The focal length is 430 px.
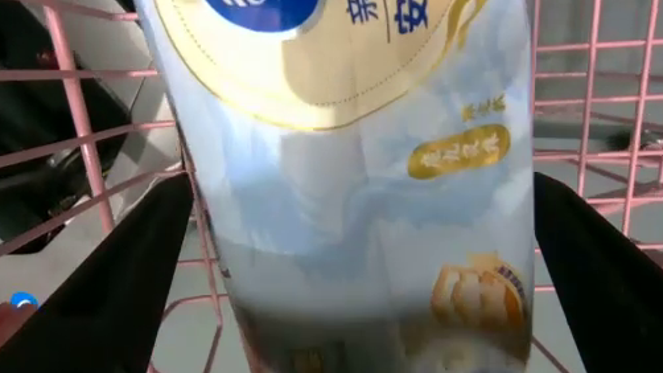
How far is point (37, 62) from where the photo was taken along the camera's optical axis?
57.8 centimetres

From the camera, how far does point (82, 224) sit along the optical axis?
0.669 meters

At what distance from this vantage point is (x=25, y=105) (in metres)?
0.618

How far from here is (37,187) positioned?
29.12 inches

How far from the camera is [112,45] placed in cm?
57.2

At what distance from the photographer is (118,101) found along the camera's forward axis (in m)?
0.588

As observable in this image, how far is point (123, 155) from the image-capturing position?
58.7 cm

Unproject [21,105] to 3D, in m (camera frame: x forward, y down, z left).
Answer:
(0.619, -0.119, 0.453)

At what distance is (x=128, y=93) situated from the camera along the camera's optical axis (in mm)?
589

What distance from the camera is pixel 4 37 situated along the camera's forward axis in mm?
584

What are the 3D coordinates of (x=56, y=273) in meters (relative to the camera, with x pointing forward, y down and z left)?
(0.680, 0.141, 0.448)
